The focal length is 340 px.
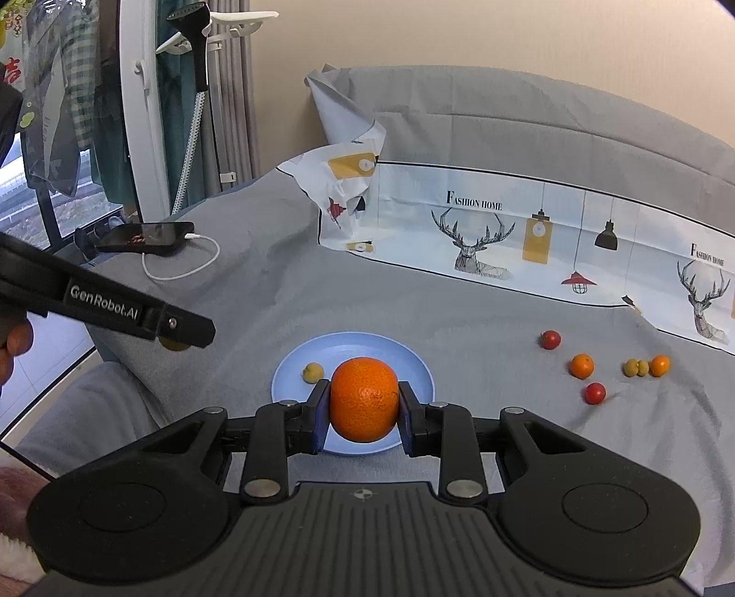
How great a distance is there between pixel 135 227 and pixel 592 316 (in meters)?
0.79

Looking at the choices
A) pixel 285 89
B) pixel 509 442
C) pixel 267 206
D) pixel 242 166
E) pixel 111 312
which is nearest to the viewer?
pixel 509 442

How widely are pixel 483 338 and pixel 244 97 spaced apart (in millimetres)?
1041

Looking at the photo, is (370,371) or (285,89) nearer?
(370,371)

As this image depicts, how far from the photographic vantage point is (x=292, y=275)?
61.2 centimetres

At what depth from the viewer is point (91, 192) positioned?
5.939 ft

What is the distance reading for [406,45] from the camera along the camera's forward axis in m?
0.71

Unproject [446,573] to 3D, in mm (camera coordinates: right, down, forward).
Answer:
(11, 37, 37)

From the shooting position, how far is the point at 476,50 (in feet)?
2.13

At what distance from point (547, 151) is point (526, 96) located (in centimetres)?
13.0

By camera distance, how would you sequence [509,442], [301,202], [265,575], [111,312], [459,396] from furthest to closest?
1. [301,202]
2. [459,396]
3. [111,312]
4. [509,442]
5. [265,575]

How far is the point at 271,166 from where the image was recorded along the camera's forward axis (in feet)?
3.61

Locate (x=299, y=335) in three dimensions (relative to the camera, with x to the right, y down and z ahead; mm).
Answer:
(-98, 40, 508)

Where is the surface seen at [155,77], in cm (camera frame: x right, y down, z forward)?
(-65.2, -71.9, 73.8)

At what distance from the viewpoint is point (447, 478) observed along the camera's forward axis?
6.2 centimetres

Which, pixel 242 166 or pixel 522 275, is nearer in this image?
pixel 522 275

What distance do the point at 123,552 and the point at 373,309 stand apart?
53.9cm

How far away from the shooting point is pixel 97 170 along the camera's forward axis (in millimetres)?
1592

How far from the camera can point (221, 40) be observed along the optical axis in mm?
627

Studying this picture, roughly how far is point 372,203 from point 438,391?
516 millimetres

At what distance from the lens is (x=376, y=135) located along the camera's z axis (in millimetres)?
695

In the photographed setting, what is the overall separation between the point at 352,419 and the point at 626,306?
0.65 metres

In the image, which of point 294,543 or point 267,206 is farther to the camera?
point 267,206
